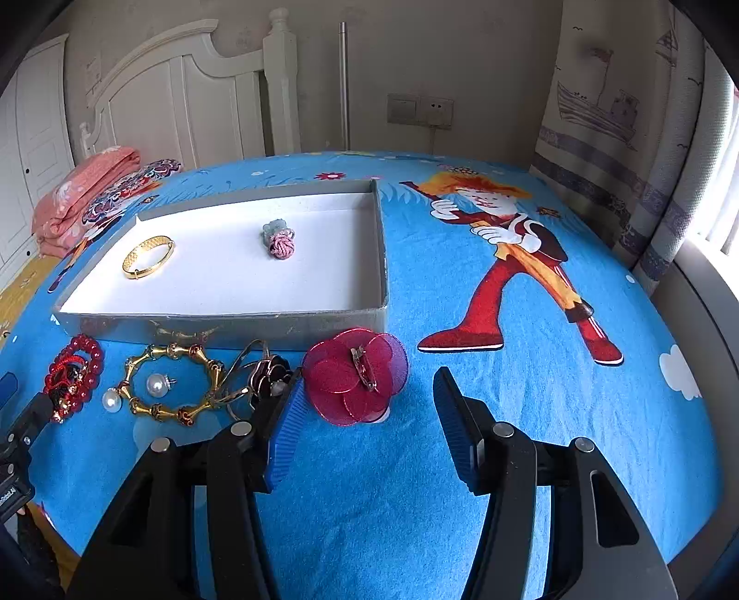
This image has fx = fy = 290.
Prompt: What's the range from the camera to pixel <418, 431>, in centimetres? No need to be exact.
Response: about 12 centimetres

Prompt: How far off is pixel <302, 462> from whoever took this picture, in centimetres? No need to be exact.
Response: about 11 centimetres

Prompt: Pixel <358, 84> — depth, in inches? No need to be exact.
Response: about 24 inches

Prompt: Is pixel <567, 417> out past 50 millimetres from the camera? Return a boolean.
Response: true

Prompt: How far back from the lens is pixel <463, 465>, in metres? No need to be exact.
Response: about 0.07 metres

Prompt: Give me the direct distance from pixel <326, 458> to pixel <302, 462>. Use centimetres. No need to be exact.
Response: about 1 centimetre

